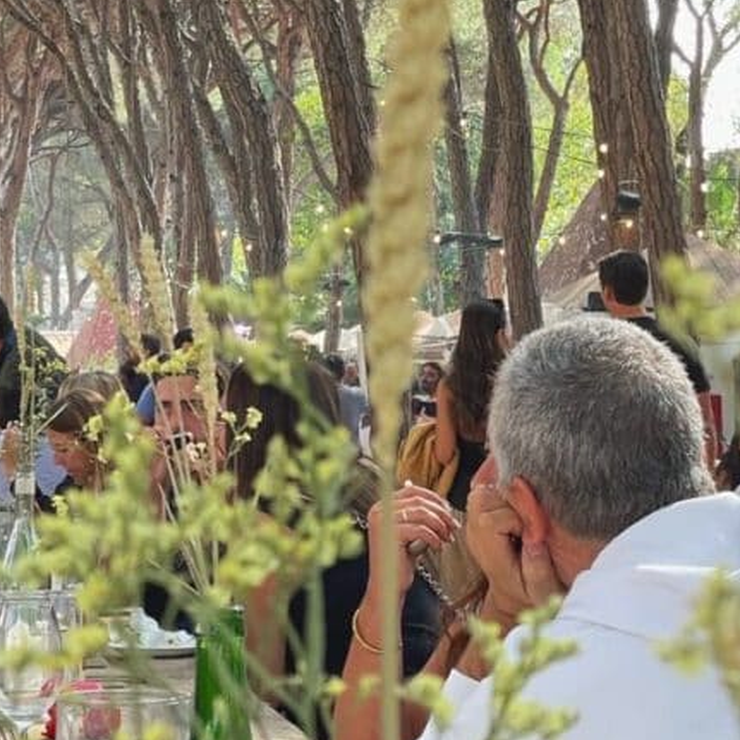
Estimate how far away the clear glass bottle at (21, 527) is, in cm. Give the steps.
Edge pixels: (25, 473), (12, 567)
Physical span ~ 17.8 cm
Apparent span = sqrt((25 - 12)**2 + (567 - 473)**2) = 95 px
Focal length ~ 2270 px
Depth = focal length * physical span / apparent span = 2270 * 17.8 / 95 = 425.3 cm
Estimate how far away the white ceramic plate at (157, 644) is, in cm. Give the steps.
Edge pixels: (111, 638), (194, 650)
Physical span ~ 18.8 cm
Apparent span = sqrt((194 - 111)**2 + (650 - 638)**2) = 84 px
Depth = focal length * physical span / apparent span = 2270 * 18.8 / 84 = 508.0 cm
